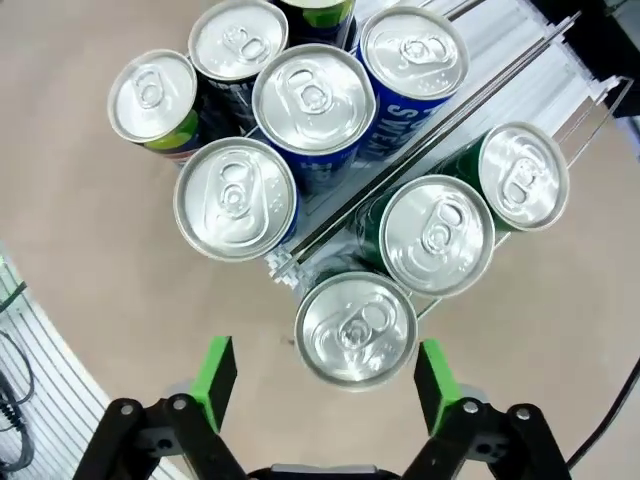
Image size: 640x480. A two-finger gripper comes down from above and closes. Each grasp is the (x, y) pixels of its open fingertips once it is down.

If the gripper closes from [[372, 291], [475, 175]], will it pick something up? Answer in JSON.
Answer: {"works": false, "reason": "too_narrow"}

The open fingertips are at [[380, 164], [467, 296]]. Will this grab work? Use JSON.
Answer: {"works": true}

